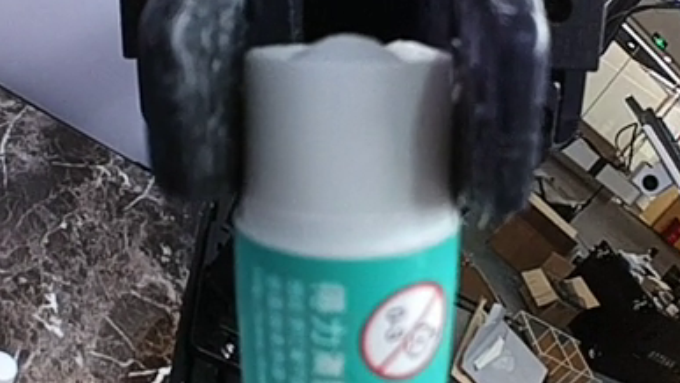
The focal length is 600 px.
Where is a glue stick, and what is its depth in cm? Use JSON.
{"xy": [345, 220], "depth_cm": 4.9}
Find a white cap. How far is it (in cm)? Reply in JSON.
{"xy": [0, 369], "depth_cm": 33.0}
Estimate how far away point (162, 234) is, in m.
0.593
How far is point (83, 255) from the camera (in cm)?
49.4
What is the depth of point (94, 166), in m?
0.606
